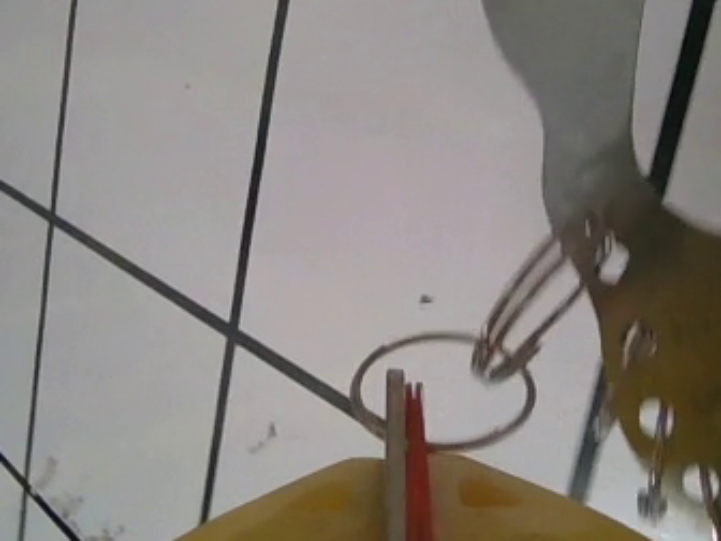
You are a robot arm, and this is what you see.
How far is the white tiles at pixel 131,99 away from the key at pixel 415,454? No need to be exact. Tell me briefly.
Somewhere around 19 centimetres.
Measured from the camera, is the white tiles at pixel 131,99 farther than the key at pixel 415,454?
yes
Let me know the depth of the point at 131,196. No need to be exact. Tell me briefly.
Somewhere near 25 centimetres.
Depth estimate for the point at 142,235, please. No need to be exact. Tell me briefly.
25 centimetres, roughly.
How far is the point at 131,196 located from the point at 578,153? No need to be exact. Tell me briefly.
15 centimetres
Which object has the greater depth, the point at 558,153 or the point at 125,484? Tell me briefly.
It's the point at 125,484.
